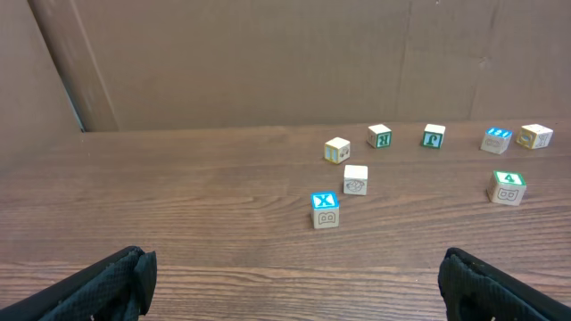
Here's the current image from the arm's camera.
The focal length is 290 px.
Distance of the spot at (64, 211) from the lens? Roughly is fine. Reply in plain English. The depth is 0.41 m.
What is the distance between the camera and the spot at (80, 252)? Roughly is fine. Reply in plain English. I'd estimate 0.34 m.
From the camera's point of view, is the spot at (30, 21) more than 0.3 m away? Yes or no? yes
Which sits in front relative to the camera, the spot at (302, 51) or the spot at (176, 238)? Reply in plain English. The closer one is the spot at (176, 238).
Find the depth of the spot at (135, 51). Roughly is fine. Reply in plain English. 0.62 m from the camera.
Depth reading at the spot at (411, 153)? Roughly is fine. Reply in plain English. Looks like 0.49 m.
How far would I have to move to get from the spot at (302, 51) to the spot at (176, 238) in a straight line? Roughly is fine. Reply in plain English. It comes to 0.41 m.
